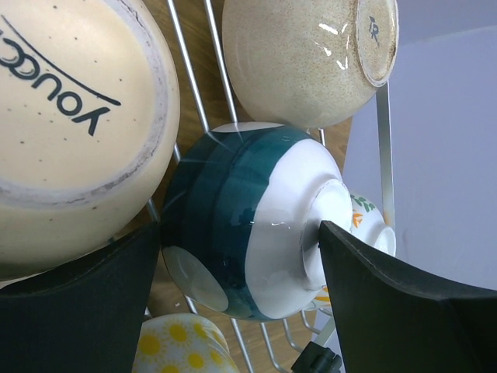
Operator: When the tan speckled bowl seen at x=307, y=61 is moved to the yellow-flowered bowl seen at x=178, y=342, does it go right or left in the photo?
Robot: left
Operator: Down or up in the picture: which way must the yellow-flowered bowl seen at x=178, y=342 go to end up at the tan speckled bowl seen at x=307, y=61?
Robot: up
